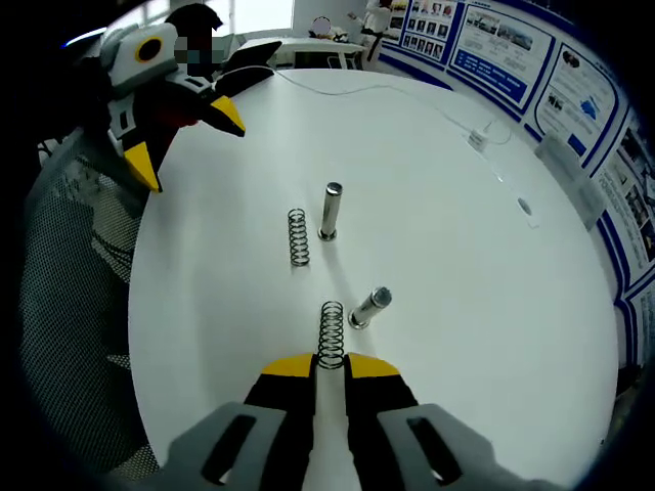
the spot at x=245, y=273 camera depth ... 0.171 m
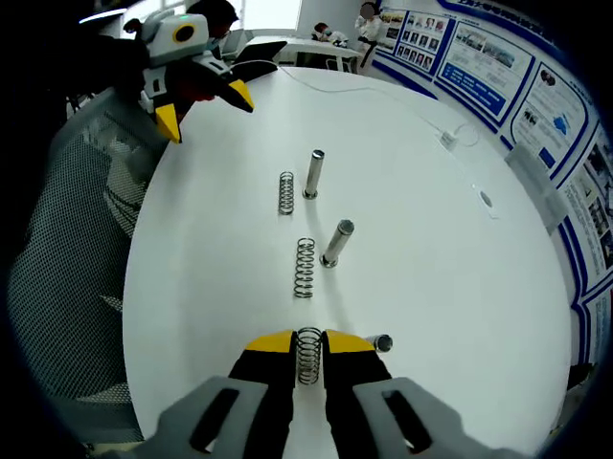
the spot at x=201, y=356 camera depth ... 0.126 m
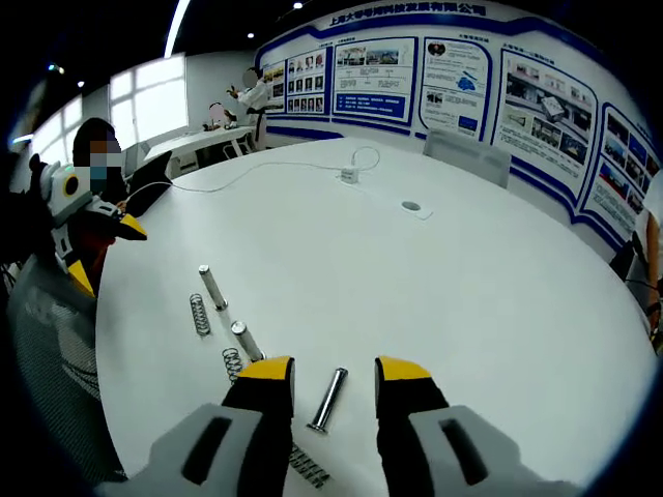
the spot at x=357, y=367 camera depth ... 0.176 m
